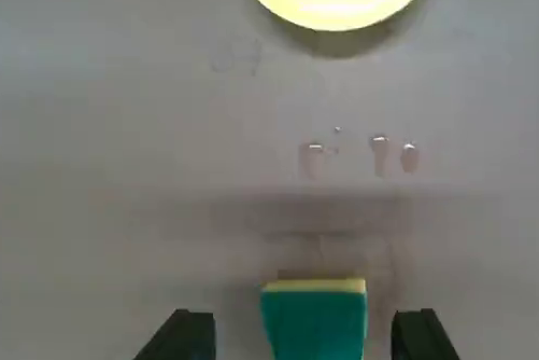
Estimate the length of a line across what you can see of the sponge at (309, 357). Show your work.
Real size: about 5.8 cm
Opposite edges: (273, 358), (362, 356)
Size in the image = sqrt((362 - 273)^2 + (358 - 356)^2) = 89 px
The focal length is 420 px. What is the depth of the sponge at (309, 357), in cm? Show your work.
Distance = focal length * real size / size in the image = 420 * 5.8 / 89 = 27.4 cm
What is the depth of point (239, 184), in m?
0.284
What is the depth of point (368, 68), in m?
0.266
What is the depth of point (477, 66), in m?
0.262
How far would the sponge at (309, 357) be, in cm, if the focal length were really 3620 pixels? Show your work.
Distance = focal length * real size / size in the image = 3620 * 5.8 / 89 = 235.9 cm
